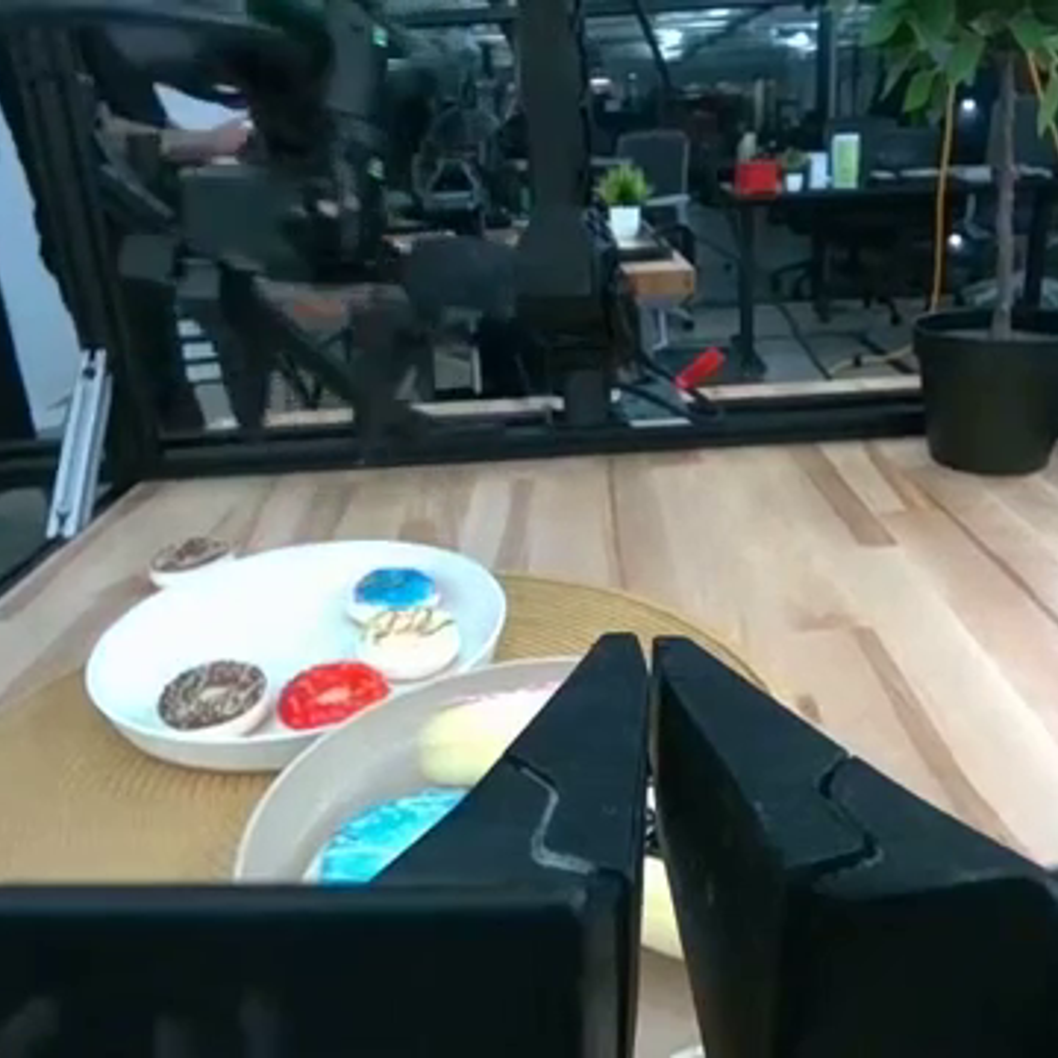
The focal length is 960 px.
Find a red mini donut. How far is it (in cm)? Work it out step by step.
Pixel: (336, 689)
Edges: (281, 716), (376, 669)
Apparent size = √((376 − 281)² + (716 − 669)²) = 106 px
Physical size ≈ 4.4 cm
Distance = focal length × physical size / apparent size = 960 × 4.4 / 106 = 39.8 cm
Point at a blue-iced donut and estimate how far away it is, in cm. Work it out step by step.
Pixel: (395, 589)
Edges: (351, 600), (434, 579)
Apparent size = √((434 − 351)² + (600 − 579)²) = 86 px
Physical size ≈ 4.4 cm
Distance = focal length × physical size / apparent size = 960 × 4.4 / 86 = 49.1 cm
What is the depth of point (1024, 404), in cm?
63.6
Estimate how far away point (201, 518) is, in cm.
68.1
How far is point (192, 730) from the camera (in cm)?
39.9
